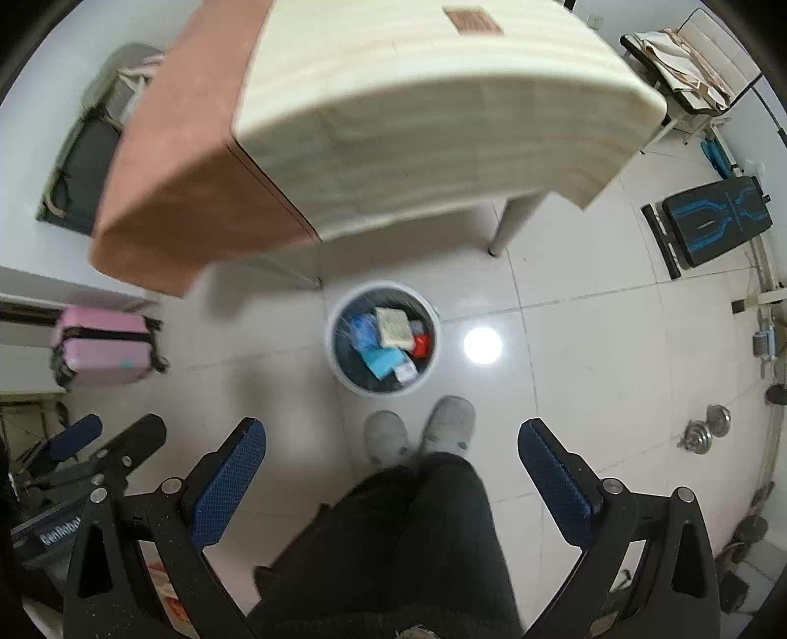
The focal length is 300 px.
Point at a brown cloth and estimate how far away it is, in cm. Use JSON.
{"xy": [187, 172], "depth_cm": 22.6}
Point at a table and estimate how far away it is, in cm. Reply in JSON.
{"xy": [418, 99], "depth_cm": 21.0}
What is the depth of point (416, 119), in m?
0.236
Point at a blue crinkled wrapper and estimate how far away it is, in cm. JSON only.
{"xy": [362, 332], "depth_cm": 72.8}
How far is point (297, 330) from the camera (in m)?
0.940
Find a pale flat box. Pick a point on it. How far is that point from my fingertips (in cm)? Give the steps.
Where the fingertips would meet: at (393, 418), depth ~ 12.9 cm
Pale flat box: at (392, 326), depth ~ 69.5 cm
Forward = object depth - fingertip depth = 69.5 - 12.9 = 56.6 cm
Right of the fingertips ~ 0.2 cm
Down from the fingertips ~ -5.5 cm
Straight-line distance = sqrt(forward**2 + right**2 + down**2) = sqrt(56.6**2 + 0.2**2 + (-5.5)**2) = 56.9 cm
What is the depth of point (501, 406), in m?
0.840
